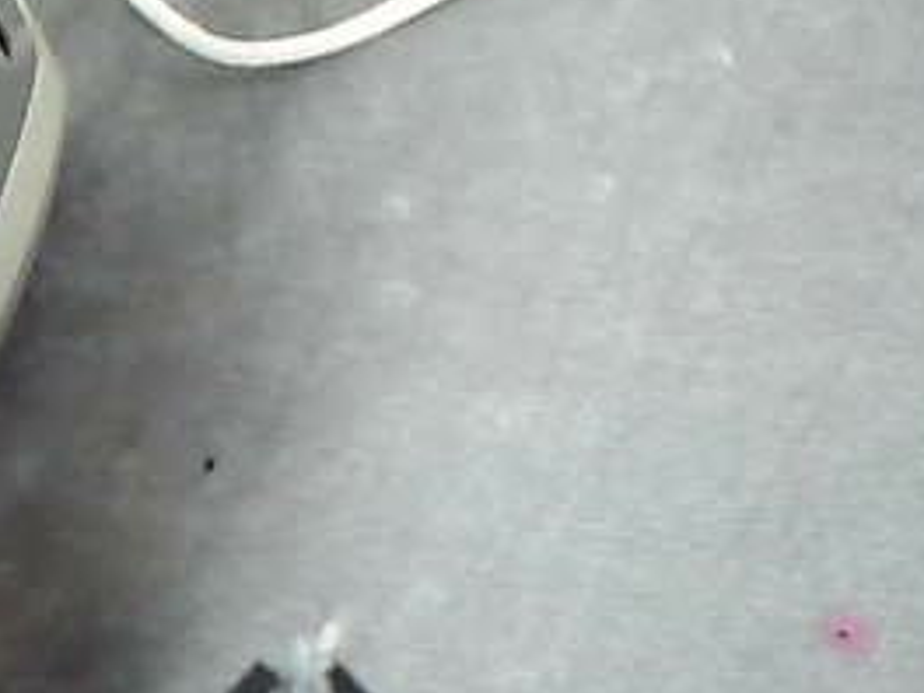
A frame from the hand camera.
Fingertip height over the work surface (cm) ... 22.4
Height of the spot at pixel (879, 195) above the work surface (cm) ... 0.0
